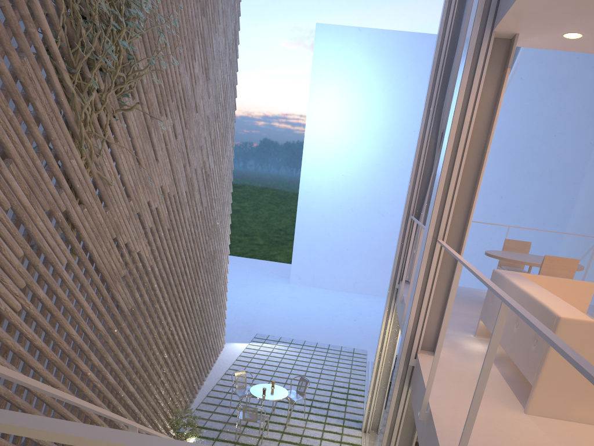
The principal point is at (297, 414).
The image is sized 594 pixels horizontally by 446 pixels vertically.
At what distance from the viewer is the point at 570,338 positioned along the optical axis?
1.54 metres

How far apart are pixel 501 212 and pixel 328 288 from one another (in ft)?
11.7

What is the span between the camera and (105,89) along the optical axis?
1970 millimetres

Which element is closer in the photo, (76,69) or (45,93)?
(45,93)

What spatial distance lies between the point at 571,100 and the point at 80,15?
30.4 ft

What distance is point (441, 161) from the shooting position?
1.88 meters

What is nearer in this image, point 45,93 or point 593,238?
point 45,93

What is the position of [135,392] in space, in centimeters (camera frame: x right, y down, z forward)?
(-97, -14, 287)

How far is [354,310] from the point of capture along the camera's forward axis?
8649 millimetres

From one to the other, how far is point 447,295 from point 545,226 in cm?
852

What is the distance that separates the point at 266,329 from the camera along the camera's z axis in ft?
23.0

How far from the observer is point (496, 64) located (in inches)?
67.8

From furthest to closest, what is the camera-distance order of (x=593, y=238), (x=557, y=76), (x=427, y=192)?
(x=557, y=76), (x=593, y=238), (x=427, y=192)

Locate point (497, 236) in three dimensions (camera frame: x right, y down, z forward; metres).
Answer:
(3.86, -3.43, 9.16)

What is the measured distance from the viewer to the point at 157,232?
10.3ft

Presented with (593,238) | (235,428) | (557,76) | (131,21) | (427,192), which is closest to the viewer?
(131,21)

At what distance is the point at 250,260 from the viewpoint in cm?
1228

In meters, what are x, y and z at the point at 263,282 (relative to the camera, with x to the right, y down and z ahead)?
(-0.70, -2.77, 10.00)

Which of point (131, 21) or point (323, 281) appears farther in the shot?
point (323, 281)

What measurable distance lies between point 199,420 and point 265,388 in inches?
24.5

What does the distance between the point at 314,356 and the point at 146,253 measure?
3541 millimetres

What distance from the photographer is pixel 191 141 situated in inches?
137

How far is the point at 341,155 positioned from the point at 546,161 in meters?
3.67
